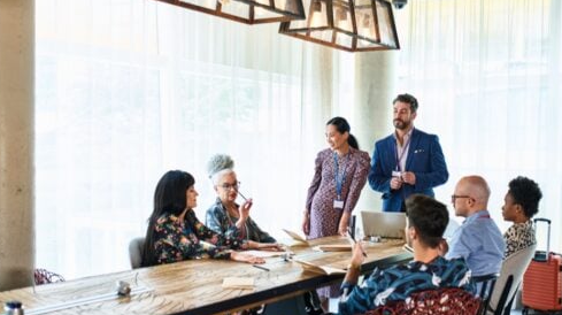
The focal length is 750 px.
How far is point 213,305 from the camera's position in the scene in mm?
2814

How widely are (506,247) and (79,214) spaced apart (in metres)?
2.62

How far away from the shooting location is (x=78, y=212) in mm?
4703

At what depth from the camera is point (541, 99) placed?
6.65 metres

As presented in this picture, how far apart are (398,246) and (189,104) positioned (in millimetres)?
1961

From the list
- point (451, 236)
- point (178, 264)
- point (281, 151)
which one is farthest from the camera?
point (281, 151)

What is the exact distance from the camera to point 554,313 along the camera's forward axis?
6.32 m

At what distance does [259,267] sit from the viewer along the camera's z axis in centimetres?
365

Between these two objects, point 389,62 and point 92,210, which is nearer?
point 92,210

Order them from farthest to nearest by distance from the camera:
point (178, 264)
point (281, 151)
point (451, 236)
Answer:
1. point (281, 151)
2. point (451, 236)
3. point (178, 264)

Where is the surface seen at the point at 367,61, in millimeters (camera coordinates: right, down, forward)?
(838, -933, 7297)

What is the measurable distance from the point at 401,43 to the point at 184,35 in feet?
8.61

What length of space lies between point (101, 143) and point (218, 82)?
135 centimetres

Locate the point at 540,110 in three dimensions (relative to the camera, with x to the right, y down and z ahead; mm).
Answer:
(2302, -413, 6653)

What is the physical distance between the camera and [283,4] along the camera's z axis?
12.4 feet

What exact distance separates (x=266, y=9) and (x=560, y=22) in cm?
385

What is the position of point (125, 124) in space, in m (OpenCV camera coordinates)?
(-1.03, -0.22, 5.02)

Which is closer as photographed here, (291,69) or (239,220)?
(239,220)

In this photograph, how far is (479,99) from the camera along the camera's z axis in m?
6.93

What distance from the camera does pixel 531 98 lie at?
6698mm

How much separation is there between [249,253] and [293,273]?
20.6 inches

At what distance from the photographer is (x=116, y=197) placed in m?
4.99
